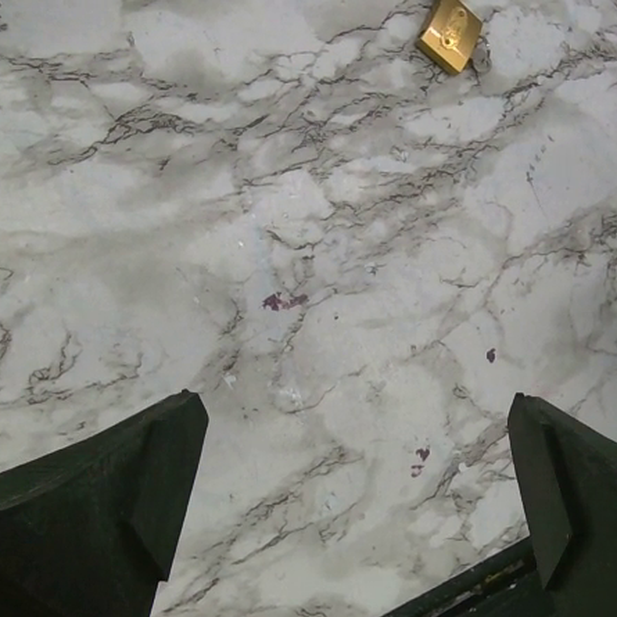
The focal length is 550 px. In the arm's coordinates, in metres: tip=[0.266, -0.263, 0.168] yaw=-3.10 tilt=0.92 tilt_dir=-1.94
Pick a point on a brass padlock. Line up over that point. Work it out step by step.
Brass padlock: pixel (451, 33)
Spot straight below the gripper: (231, 360)
Offset right in the picture: about 0.124 m
Offset up in the picture: about 0.188 m
Picture right, in the arm's axes = (cos(yaw), sin(yaw)) = (cos(-3.10), sin(-3.10)) = (-0.999, -0.042)
Picture up, in the arm's axes = (-sin(yaw), cos(yaw)) = (0.042, -0.999)
Move = offset right * picture right + offset up * picture up = 0.124 * (-0.999, -0.042) + 0.188 * (0.042, -0.999) = (-0.116, -0.193) m
New position = tip + move = (0.266, -0.263) + (-0.116, -0.193) = (0.150, -0.456) m
Length of the move = sqrt((-0.116)^2 + (-0.193)^2) = 0.225 m
Already lined up (within 0.02 m)? 0.225 >= 0.02, so no
